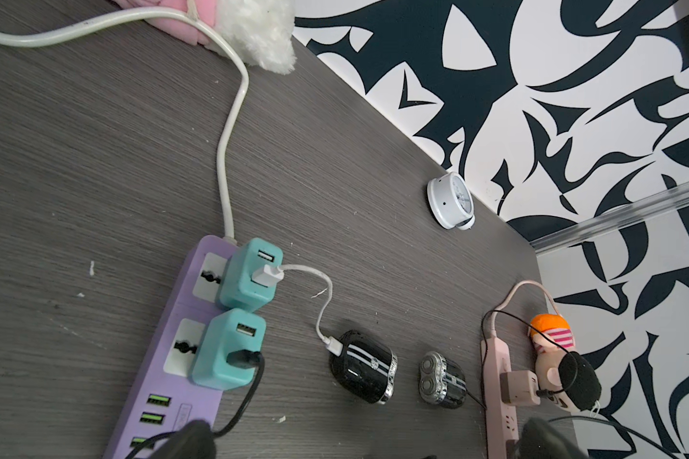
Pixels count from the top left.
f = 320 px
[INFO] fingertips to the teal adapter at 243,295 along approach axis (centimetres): 11.5
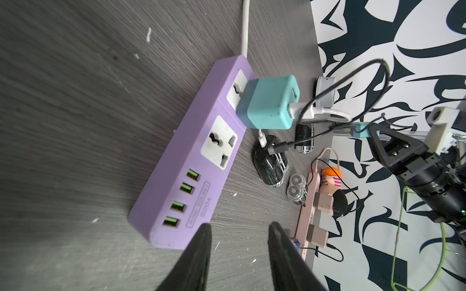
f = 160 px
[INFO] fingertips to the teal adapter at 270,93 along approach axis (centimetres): 7.4
